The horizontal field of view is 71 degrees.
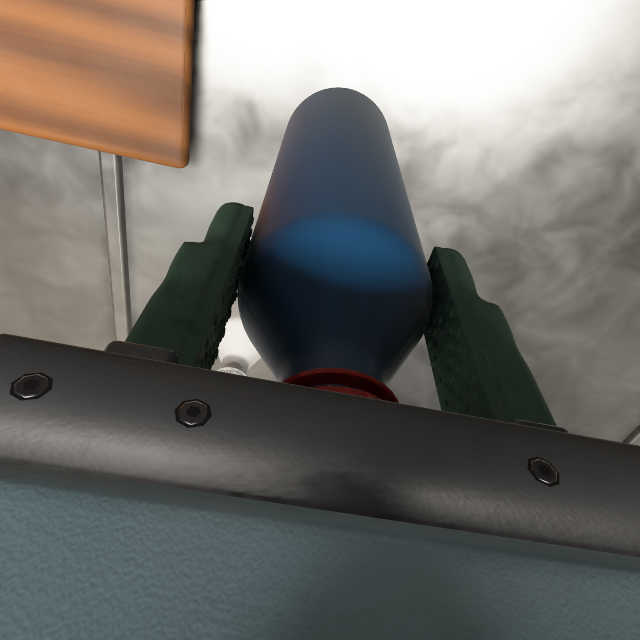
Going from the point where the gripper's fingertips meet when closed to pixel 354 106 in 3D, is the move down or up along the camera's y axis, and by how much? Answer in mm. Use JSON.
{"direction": "up", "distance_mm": 78}

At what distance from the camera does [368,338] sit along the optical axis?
10.7 cm

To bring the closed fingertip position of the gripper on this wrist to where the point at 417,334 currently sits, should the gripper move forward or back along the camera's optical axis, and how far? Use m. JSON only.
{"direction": "back", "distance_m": 0.025}

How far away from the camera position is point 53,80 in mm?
348

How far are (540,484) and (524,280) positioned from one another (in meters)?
0.46

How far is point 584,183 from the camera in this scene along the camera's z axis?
1.343ft

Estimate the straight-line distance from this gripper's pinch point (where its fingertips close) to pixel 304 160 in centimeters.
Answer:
3.6

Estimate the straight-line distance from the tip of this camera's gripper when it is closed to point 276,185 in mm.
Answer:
33

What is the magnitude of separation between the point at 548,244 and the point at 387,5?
0.870 ft

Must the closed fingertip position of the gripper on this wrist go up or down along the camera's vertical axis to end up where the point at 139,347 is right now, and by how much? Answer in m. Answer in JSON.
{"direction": "down", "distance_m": 0.028}

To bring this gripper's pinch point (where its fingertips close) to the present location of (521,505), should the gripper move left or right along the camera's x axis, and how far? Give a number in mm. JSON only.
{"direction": "right", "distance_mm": 20}

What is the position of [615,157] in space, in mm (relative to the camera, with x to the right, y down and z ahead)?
(261, -143, 394)

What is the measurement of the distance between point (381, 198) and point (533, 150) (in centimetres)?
32.9

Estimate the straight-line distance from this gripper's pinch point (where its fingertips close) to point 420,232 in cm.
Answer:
31.6

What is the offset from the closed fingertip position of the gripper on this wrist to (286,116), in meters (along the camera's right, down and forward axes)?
(-0.035, -0.152, 0.233)

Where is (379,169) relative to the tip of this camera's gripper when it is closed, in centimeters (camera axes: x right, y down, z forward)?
(1.4, -2.9, 0.5)

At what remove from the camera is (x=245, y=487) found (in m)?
0.05

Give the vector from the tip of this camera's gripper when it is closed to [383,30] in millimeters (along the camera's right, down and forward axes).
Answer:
(42, -200, 193)

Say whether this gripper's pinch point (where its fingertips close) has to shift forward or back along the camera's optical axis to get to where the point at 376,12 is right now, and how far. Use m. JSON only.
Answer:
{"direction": "forward", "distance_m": 0.186}

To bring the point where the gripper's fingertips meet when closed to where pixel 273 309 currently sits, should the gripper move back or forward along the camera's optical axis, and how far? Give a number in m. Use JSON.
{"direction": "back", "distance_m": 0.036}
